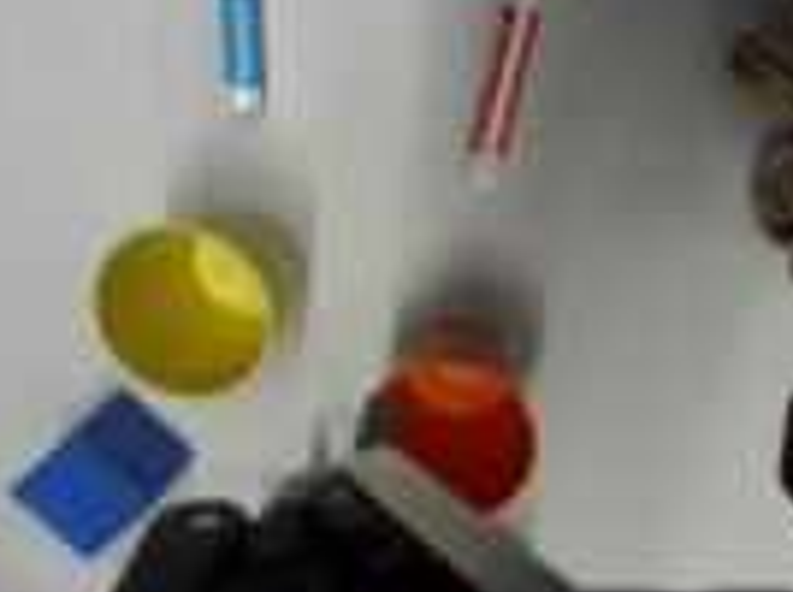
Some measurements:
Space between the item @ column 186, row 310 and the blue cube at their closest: 64 millimeters
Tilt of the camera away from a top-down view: 19 degrees
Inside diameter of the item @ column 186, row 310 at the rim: 76 millimeters
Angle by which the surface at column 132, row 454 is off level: 84 degrees
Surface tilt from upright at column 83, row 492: 87 degrees
